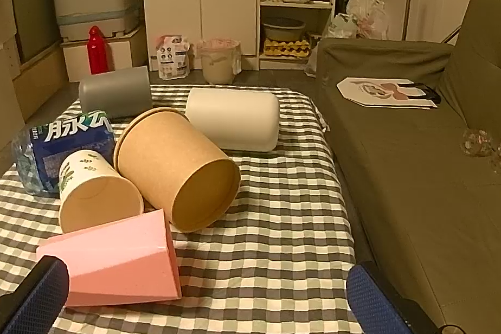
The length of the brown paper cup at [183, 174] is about 11.6 cm.
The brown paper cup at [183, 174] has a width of 7.0 cm.
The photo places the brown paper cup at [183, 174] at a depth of 25.1 cm.
